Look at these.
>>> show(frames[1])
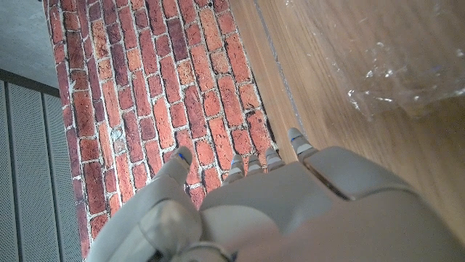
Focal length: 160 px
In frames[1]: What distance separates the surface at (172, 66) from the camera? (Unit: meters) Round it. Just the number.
0.65
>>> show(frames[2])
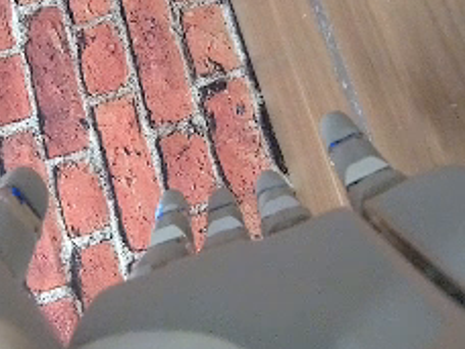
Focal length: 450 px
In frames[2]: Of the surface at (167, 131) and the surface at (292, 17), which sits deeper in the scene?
surface at (167, 131)
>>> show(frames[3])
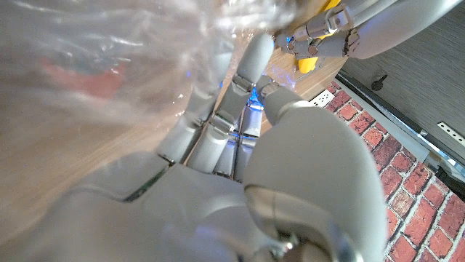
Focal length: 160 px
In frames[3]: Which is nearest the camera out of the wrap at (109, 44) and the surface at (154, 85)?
wrap at (109, 44)
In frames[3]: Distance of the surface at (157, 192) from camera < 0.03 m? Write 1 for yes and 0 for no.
0
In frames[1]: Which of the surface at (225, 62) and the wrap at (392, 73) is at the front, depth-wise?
wrap at (392, 73)
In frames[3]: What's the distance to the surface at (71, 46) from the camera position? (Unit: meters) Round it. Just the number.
0.11
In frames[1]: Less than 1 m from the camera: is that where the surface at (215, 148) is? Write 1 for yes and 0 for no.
1
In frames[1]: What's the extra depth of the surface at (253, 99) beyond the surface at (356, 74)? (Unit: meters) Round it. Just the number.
0.45
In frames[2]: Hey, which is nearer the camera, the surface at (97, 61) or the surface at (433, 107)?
surface at (433, 107)
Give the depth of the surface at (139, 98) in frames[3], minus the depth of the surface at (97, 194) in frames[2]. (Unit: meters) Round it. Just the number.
-0.38
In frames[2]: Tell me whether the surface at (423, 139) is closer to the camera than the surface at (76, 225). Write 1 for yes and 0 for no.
1
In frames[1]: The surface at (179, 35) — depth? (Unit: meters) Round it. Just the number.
0.66
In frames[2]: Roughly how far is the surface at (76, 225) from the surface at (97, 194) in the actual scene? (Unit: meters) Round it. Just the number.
0.04
